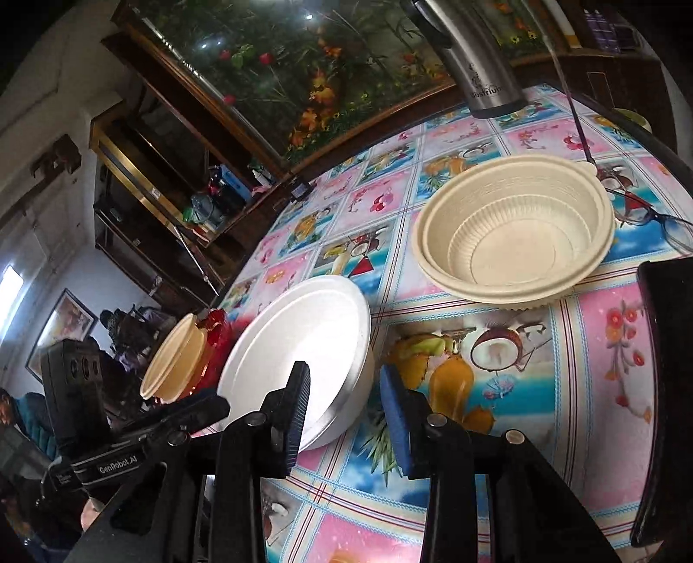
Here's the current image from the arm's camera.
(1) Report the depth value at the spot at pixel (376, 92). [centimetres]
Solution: 103.1 centimetres
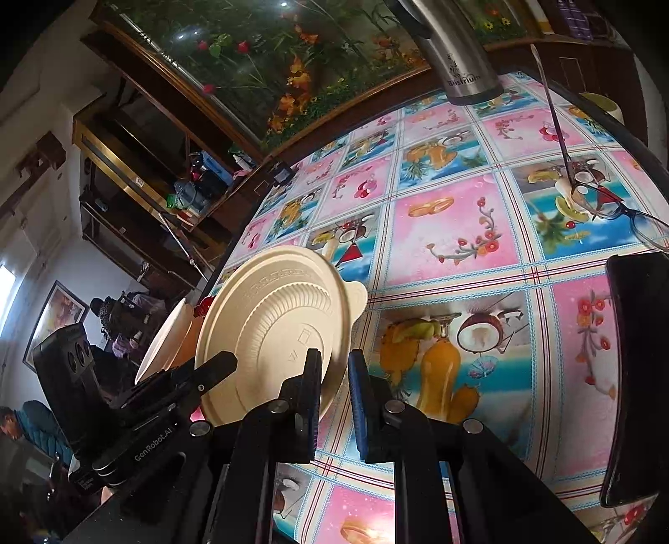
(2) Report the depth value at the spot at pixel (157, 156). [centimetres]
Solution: 174.5 centimetres
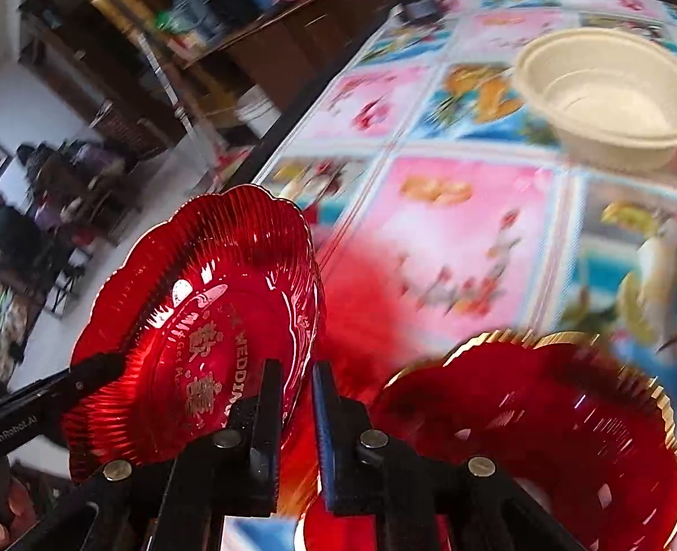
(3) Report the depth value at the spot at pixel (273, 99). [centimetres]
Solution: 161.8 centimetres
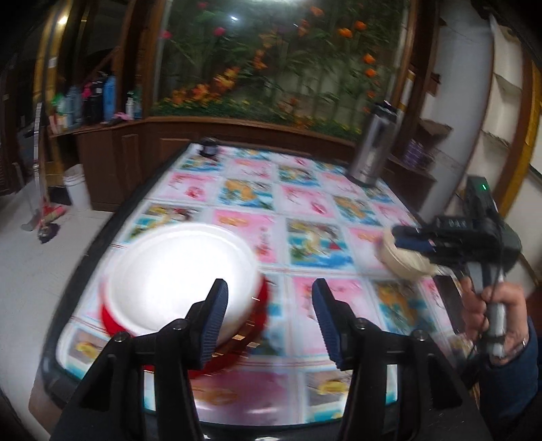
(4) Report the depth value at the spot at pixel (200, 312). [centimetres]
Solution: 8.4 centimetres
